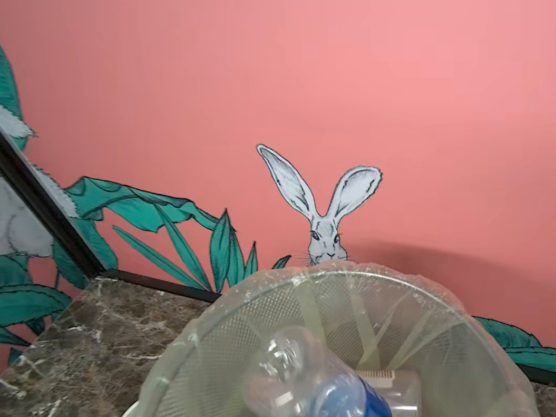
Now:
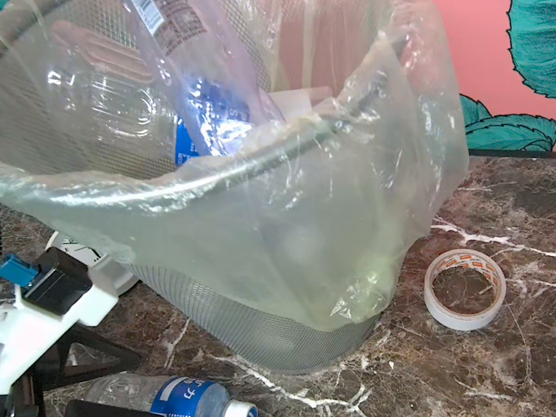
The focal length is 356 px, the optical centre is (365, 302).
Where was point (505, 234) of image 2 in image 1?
out of view
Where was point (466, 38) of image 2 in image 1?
[528, 294]
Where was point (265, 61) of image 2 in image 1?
[363, 346]
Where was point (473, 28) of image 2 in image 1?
[536, 289]
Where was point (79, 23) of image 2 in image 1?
[224, 340]
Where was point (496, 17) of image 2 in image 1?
out of view
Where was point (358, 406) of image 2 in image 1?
out of view
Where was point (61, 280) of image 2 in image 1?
moved
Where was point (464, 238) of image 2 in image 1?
out of view
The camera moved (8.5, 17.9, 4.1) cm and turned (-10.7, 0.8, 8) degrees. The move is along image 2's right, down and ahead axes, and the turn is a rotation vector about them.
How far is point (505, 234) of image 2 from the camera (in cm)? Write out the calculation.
Match in image 1: out of view, so can't triangulate
Estimated depth: about 46.4 cm
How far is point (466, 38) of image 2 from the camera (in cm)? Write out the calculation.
Match in image 1: (528, 294)
Lens distortion: small, but non-square pixels can throw off triangulation
Estimated depth: about 45.1 cm
